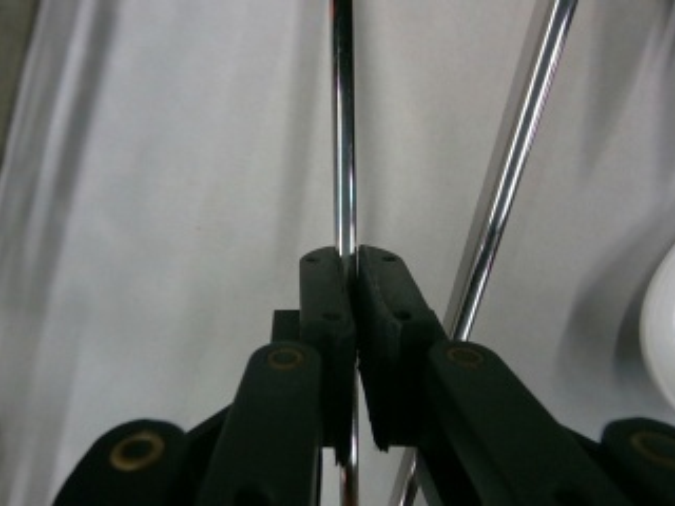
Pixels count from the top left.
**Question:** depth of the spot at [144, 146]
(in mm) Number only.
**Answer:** 137

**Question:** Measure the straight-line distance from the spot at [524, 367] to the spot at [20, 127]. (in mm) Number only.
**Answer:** 170

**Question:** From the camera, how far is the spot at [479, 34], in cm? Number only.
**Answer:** 13.3

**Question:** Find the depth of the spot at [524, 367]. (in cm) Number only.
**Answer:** 13.7

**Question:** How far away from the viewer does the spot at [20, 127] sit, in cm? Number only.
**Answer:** 13.7

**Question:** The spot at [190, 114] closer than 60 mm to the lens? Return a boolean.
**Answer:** False

